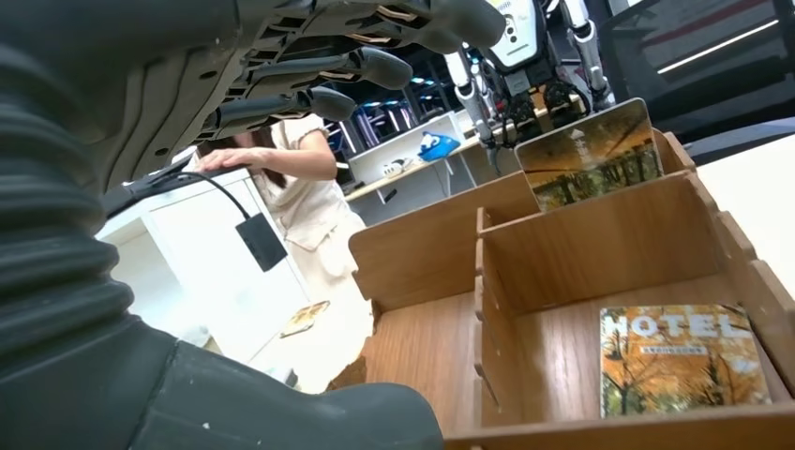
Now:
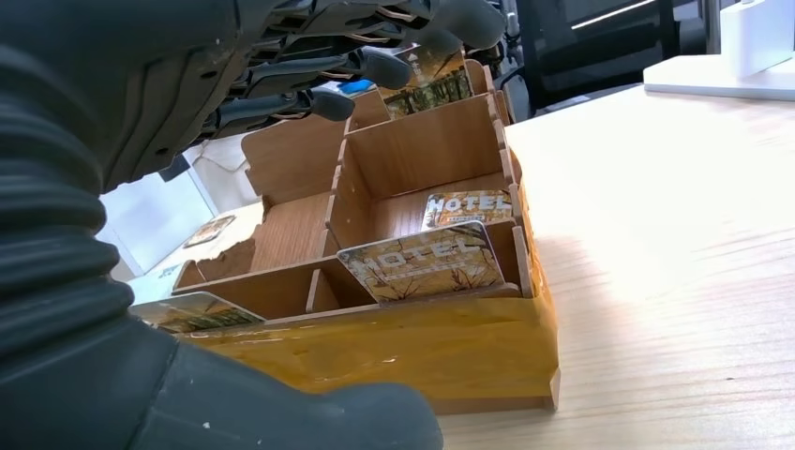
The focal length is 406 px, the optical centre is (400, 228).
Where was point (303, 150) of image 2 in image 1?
[420, 249]
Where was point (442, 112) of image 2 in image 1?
[617, 199]
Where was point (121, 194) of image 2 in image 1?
[222, 285]
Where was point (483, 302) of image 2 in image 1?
out of view
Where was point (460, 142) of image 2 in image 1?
[644, 238]
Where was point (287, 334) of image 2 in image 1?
out of view
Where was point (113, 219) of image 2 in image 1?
[215, 311]
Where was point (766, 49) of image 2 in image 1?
out of view
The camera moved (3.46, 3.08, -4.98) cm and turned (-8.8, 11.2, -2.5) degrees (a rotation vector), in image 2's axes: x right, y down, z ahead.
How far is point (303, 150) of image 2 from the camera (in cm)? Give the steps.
Same point in image 1: (420, 249)
Lens distortion: small
Corrected for the turn = (420, 249) rotated by (8.8, -11.2, 2.5) degrees = (340, 185)
Shift in x = 340 - 303 = 37 px
Pixels from centre = 340 - 400 = -60 px
Depth = (focal length * move right - pixels from centre * move ahead) / shift = (406 * 3.46 - (-60) * (-4.98)) / 37 = (1404.76 - 298.8) / 37 = 1105.96 / 37 = 29.9 cm
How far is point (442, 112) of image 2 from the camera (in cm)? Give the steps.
Same point in image 1: (617, 199)
Lens distortion: small
Corrected for the turn = (617, 199) rotated by (8.8, -11.2, 2.5) degrees = (529, 147)
Shift in x = 529 - 442 = 87 px
Pixels from centre = 529 - 400 = 129 px
Depth = (focal length * move right - pixels from centre * move ahead) / shift = (406 * 3.46 - 129 * (-4.98)) / 87 = (1404.76 - (-642.42)) / 87 = 2047.18 / 87 = 23.5 cm
